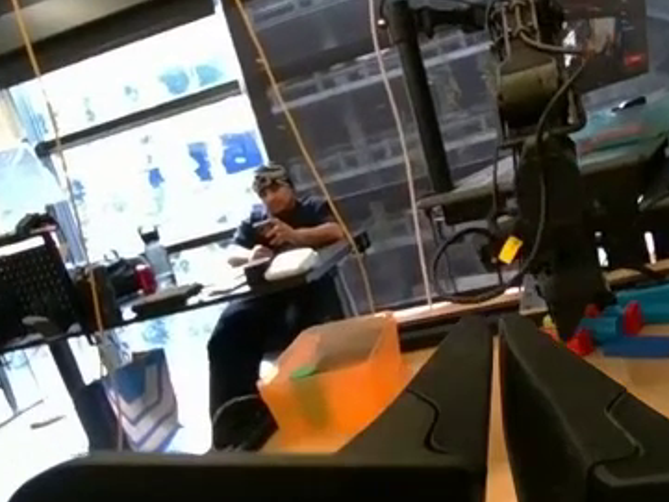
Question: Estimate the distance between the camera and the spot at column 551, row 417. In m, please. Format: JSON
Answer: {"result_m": 0.07}

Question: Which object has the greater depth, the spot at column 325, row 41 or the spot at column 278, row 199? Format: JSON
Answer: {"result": "spot at column 325, row 41"}

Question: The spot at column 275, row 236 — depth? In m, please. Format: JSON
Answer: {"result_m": 2.64}

